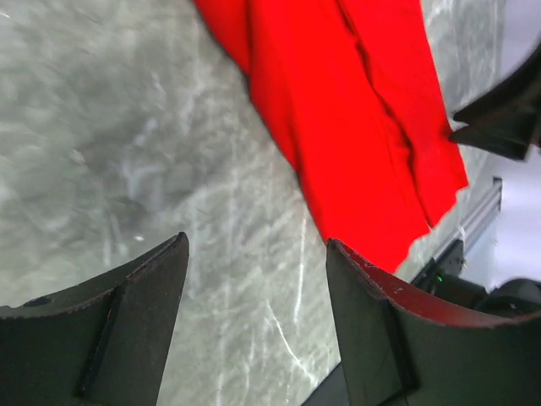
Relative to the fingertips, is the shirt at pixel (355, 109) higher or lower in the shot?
higher
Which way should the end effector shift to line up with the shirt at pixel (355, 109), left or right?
right
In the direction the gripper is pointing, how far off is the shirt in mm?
162
